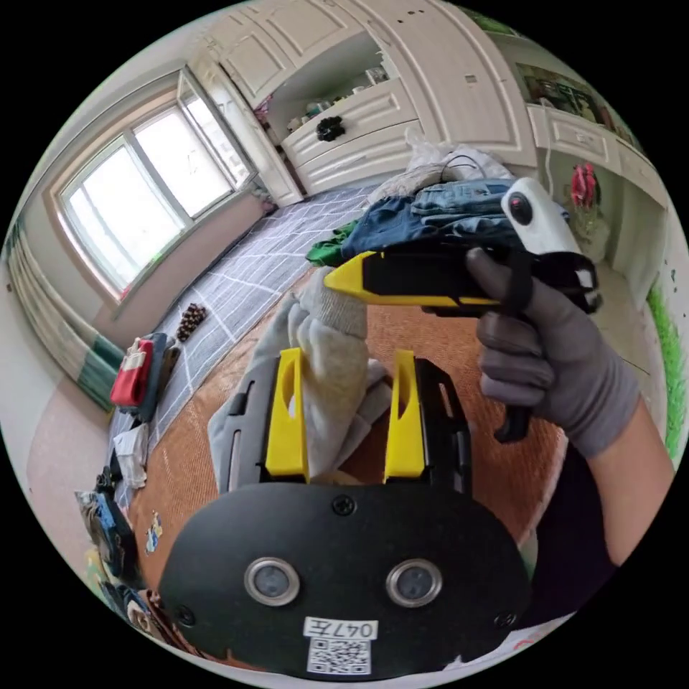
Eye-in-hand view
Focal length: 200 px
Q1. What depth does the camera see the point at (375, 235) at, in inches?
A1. 23.9 in.

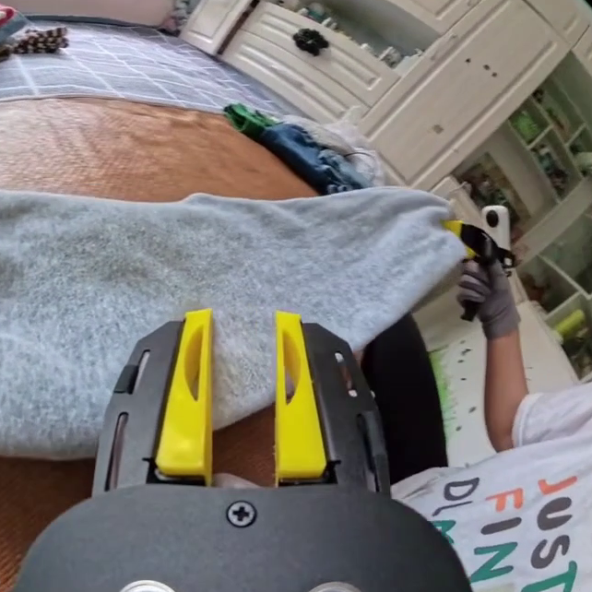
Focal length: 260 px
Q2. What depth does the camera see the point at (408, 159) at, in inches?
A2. 58.7 in.

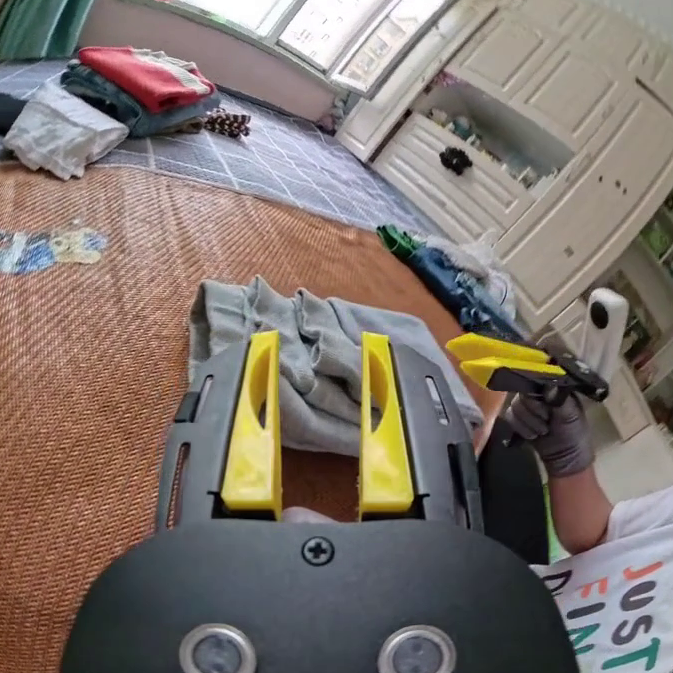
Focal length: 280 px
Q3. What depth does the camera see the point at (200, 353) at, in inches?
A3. 11.0 in.

